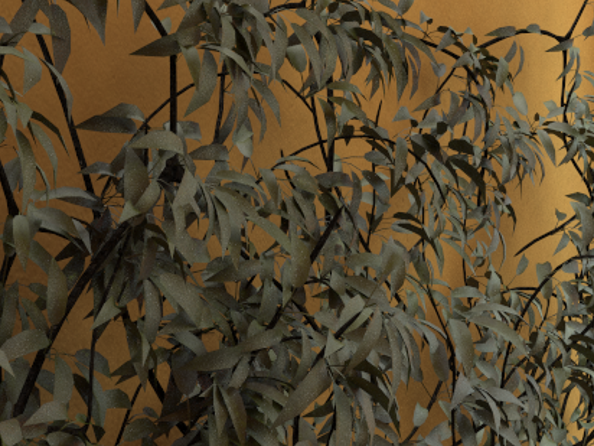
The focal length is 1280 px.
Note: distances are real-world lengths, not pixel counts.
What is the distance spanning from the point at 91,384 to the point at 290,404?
24 cm

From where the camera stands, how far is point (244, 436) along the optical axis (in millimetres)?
1341

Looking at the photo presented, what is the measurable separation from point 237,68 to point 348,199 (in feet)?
2.19

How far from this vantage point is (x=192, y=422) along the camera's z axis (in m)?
1.41

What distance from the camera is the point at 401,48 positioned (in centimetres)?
190

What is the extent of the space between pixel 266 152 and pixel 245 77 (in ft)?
1.58

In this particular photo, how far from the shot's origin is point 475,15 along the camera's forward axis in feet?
8.80

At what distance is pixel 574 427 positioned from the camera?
9.56 feet

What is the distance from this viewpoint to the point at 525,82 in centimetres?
286

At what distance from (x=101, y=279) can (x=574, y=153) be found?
117cm

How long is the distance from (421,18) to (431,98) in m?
0.12

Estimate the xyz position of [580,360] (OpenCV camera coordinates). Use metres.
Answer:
(0.64, 0.31, 2.86)

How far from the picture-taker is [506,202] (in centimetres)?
204

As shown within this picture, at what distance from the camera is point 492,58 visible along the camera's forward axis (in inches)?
94.5

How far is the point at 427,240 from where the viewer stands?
183 cm

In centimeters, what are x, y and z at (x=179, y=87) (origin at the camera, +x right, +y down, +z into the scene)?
(-17, -20, 188)

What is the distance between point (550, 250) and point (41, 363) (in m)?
1.80

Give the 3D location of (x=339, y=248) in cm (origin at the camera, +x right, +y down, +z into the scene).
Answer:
(6, 4, 178)
